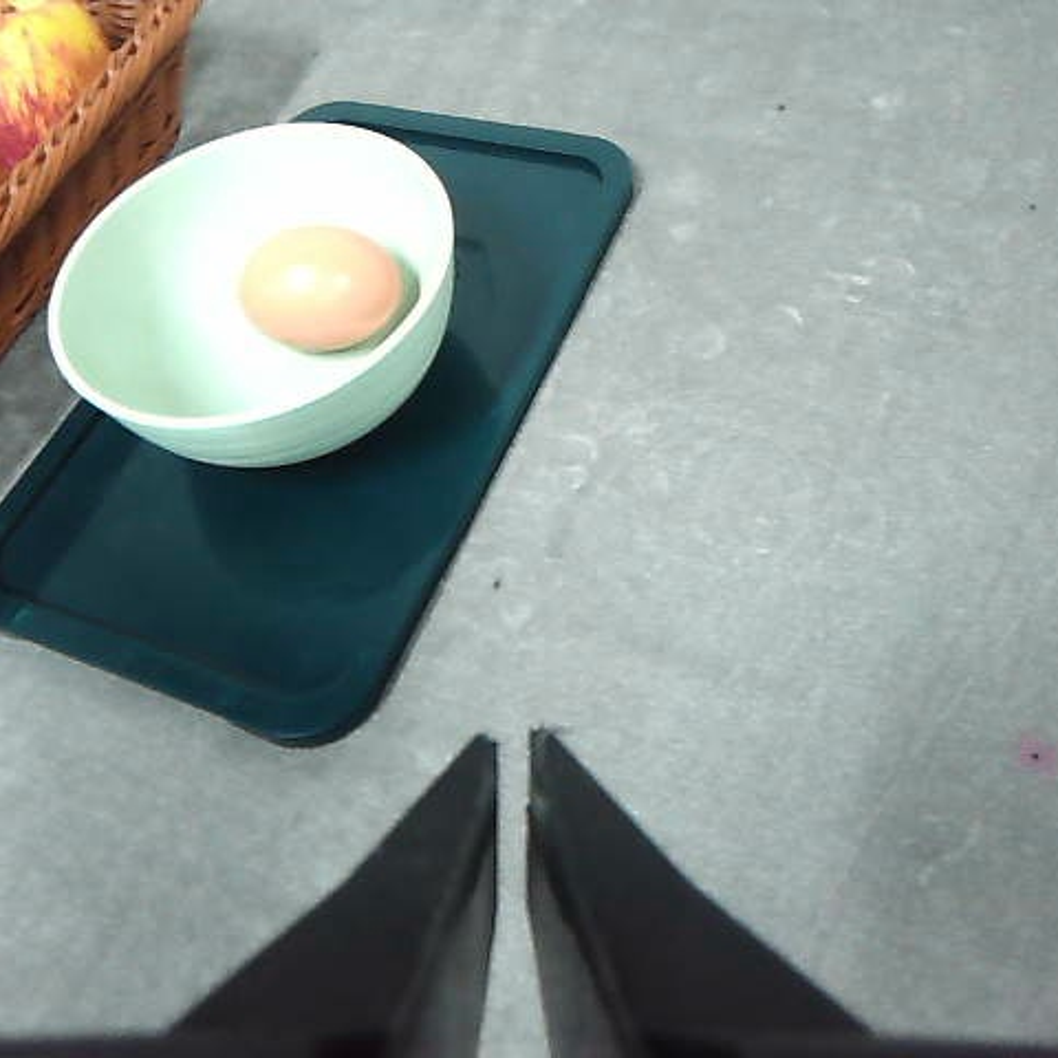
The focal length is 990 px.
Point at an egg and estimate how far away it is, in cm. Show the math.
Position in the image: (322, 287)
Opposite edges: (241, 298), (401, 278)
Apparent size = √((401 - 241)² + (298 - 278)²) = 161 px
Actual size ≈ 5.7 cm
Distance from the camera = focal length × actual size / apparent size = 990 × 5.7 / 161 = 35.0 cm
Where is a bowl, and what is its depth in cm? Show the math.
Position in the image: (155, 342)
Opposite edges: (54, 294), (450, 294)
Apparent size = 450 - 54 = 396 px
Actual size ≈ 13.0 cm
Distance from the camera = focal length × actual size / apparent size = 990 × 13.0 / 396 = 32.5 cm
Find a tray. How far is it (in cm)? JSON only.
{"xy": [258, 596], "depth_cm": 32.5}
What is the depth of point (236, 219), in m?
0.364
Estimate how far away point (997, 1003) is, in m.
0.239
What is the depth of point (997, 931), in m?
0.247
